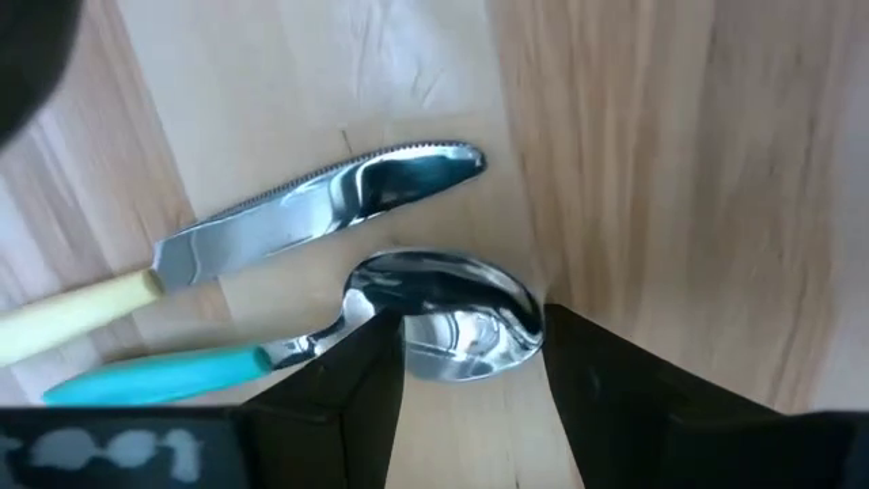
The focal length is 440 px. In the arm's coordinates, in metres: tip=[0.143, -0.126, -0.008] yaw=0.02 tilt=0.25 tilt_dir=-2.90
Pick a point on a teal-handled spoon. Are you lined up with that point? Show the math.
Teal-handled spoon: pixel (448, 306)
Where the gripper would land: (479, 322)
Offset right in the picture ≈ -0.008 m
Offset up in the picture ≈ 0.003 m
Picture right, in the arm's axes = (cos(yaw), sin(yaw)) = (cos(0.02), sin(0.02)) = (1.000, 0.020)
Picture up, in the arm's axes = (-sin(yaw), cos(yaw)) = (-0.020, 1.000)
Move = offset right × picture right + offset up × picture up = -0.008 × (1.000, 0.020) + 0.003 × (-0.020, 1.000) = (-0.008, 0.003) m
Target = tip + move = (0.143, -0.126) + (-0.008, 0.003) = (0.135, -0.123) m
Length of the move = √((-0.008)² + 0.003²) = 0.009 m
Lined up (within 0.02 m)? 0.009 < 0.02, so yes
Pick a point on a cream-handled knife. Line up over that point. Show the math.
Cream-handled knife: pixel (319, 216)
Where the gripper would land: (479, 322)
Offset right in the picture ≈ -0.045 m
Offset up in the picture ≈ 0.022 m
Picture right, in the arm's axes = (cos(yaw), sin(yaw)) = (cos(0.02), sin(0.02)) = (1.000, 0.020)
Picture up, in the arm's axes = (-sin(yaw), cos(yaw)) = (-0.020, 1.000)
Move = offset right × picture right + offset up × picture up = -0.045 × (1.000, 0.020) + 0.022 × (-0.020, 1.000) = (-0.045, 0.021) m
Target = tip + move = (0.143, -0.126) + (-0.045, 0.021) = (0.098, -0.105) m
Length of the move = √((-0.045)² + 0.021²) = 0.050 m
Lined up already (within 0.02 m)? 0.050 ≥ 0.02, so no
